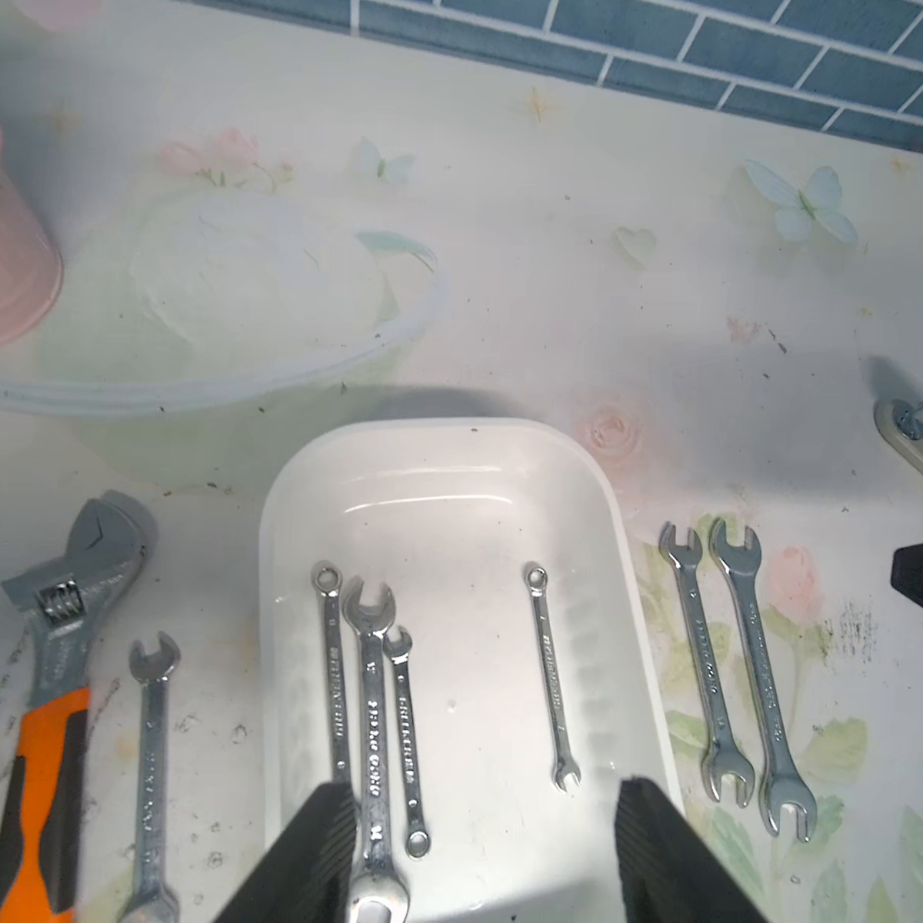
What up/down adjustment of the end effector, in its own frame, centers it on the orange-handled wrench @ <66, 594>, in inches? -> Down: 2.2 in.
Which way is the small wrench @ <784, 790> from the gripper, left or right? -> Right.
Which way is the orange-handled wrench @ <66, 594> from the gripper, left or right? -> Left.
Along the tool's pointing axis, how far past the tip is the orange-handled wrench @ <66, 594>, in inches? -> 5.1 in.
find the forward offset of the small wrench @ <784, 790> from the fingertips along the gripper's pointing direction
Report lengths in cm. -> 13.1 cm.
